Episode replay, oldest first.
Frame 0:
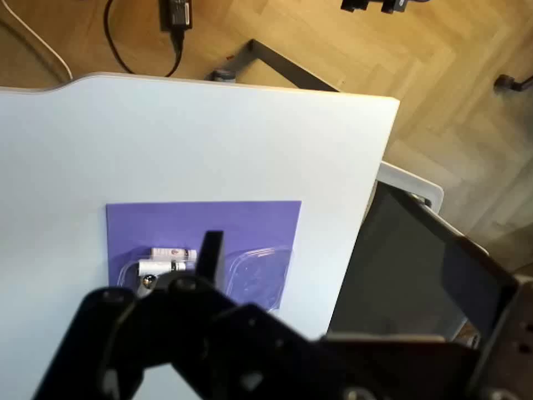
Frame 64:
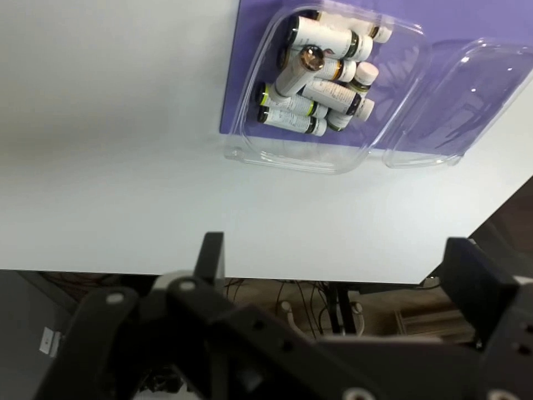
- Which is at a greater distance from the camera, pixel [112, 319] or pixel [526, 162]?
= pixel [526, 162]
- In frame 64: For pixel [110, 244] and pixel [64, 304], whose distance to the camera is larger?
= pixel [64, 304]
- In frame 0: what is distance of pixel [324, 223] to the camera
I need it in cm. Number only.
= 77.3
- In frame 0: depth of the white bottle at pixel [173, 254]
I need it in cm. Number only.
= 67.1
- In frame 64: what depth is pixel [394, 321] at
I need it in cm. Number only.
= 287.8
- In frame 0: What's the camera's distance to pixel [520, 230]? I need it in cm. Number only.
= 233.9
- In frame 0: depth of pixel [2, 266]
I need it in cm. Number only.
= 61.3
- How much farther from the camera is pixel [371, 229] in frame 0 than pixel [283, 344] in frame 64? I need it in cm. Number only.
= 95.4
